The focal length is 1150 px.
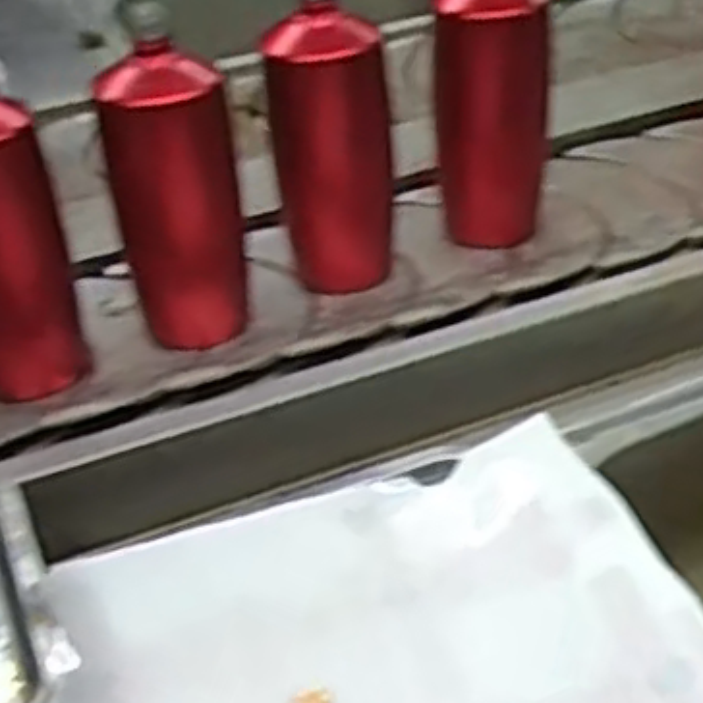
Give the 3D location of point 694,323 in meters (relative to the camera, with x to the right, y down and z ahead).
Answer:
(0.242, -0.020, 0.809)

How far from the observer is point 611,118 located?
1003 millimetres

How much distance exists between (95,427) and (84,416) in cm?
1.6

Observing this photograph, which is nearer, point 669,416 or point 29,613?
point 29,613

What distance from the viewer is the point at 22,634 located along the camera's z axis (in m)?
0.519

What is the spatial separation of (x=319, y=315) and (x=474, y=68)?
200mm

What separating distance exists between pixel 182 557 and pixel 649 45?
0.817 metres

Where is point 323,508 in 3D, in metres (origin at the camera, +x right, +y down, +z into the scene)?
(-0.016, 0.088, 0.640)

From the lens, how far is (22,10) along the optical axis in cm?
153.0

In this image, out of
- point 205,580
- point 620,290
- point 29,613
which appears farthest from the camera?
point 620,290

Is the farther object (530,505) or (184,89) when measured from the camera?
(184,89)

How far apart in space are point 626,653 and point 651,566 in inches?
2.04

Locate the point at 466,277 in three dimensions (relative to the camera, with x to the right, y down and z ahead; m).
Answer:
(0.080, -0.052, 0.808)

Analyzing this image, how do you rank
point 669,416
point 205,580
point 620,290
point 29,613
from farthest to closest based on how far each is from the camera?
point 620,290 → point 669,416 → point 205,580 → point 29,613

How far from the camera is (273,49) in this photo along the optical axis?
0.744 m

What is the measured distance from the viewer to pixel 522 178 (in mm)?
833

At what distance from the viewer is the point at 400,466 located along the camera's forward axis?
26.35 inches

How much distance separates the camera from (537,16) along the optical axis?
2.595ft

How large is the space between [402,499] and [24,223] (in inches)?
11.09

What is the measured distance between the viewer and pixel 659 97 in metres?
1.028

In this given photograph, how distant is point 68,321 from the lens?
740 mm

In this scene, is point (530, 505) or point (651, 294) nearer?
point (530, 505)
